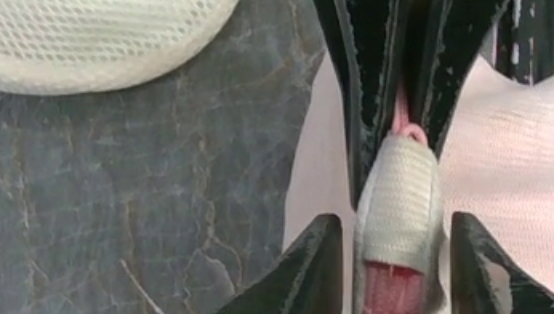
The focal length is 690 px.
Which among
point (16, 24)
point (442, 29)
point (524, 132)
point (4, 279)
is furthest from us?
point (4, 279)

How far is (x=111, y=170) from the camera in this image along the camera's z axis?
0.355 metres

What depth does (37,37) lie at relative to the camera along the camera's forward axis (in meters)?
0.329

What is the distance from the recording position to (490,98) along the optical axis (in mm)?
187

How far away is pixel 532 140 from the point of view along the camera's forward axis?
18.0 centimetres

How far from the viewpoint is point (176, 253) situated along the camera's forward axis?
340 millimetres

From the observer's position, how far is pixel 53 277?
0.346m

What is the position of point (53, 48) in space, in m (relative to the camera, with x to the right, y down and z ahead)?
(-0.097, -0.049, 0.330)

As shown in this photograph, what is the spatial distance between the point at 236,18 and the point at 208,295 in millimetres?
140

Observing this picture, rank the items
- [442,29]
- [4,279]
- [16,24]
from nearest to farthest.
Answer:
1. [442,29]
2. [16,24]
3. [4,279]

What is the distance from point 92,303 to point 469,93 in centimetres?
22.1

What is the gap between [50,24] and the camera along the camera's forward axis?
12.90 inches

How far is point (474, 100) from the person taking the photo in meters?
0.188

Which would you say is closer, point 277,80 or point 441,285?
point 441,285

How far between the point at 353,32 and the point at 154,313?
0.241 meters

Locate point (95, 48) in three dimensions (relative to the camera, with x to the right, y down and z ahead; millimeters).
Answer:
(-80, -49, 331)

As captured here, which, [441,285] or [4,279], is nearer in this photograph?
[441,285]

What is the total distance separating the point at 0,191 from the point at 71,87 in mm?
68

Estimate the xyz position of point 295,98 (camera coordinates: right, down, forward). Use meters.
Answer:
(0.011, -0.029, 0.352)

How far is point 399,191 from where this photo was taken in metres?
0.128

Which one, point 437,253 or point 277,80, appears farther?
point 277,80
